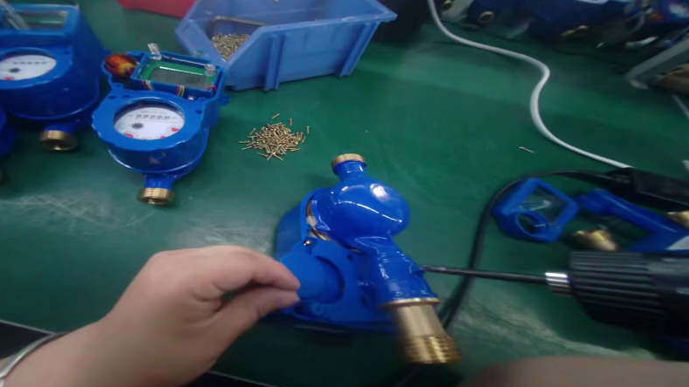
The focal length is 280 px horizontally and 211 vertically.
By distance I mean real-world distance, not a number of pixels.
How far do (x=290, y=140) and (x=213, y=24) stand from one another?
0.868 feet

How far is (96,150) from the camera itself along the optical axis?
0.836ft

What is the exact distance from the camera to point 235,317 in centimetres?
13.6

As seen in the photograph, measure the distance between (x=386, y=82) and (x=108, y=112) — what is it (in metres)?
0.441

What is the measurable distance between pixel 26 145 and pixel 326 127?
35.4 centimetres

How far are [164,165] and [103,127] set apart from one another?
68 millimetres

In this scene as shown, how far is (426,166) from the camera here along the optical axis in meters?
0.400

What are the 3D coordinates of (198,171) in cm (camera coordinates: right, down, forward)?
(-16.8, -3.3, 29.4)

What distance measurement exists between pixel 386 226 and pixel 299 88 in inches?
12.70

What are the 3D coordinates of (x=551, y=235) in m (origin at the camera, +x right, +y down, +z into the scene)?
(0.227, 0.058, 0.384)

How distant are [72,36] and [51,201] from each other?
22.3 centimetres

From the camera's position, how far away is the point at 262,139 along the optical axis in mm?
331

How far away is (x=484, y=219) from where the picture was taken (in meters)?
0.383

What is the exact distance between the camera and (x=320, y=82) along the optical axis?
1.414ft

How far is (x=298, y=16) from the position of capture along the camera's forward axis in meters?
0.405

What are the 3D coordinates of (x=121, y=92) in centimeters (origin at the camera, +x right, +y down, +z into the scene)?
(-18.9, -11.4, 19.1)

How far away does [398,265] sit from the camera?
20.1cm

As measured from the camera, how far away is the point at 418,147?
0.412 metres
